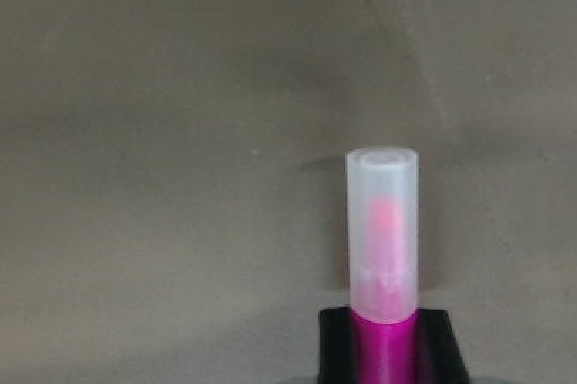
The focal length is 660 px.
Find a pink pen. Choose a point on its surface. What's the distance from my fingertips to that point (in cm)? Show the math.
Where the fingertips would meet: pixel (383, 350), depth ≈ 16.0 cm
Pink pen: pixel (380, 174), depth ≈ 14.1 cm
Forward = object depth − fingertip depth = 14.1 − 16.0 = -1.9 cm
Right of the fingertips ≈ -0.2 cm
Down from the fingertips ≈ -4.4 cm
Distance = √(forward² + right² + down²) = √((-1.9)² + (-0.2)² + (-4.4)²) = 4.8 cm
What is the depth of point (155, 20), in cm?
15.2
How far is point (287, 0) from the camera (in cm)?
15.1
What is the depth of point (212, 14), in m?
0.151
